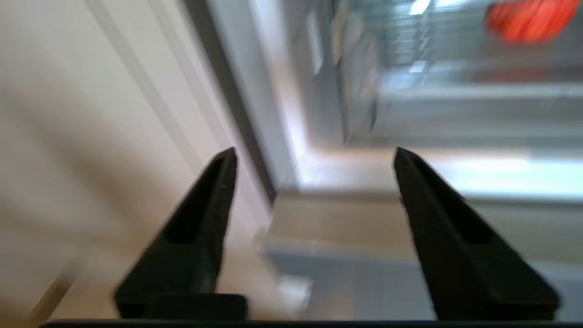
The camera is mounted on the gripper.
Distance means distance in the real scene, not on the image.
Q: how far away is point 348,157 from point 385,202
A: About 6 cm
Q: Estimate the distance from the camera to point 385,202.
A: About 29 cm
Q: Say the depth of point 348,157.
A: About 27 cm
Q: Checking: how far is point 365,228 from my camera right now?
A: About 27 cm
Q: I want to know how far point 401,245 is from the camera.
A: About 26 cm
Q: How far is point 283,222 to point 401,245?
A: About 11 cm
